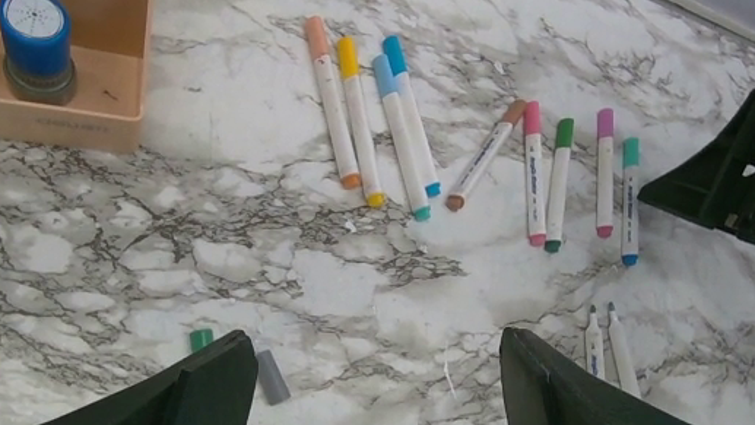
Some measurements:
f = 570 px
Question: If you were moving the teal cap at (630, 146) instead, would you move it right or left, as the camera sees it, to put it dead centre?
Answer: left

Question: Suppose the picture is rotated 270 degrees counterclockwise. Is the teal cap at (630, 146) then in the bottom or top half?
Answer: bottom

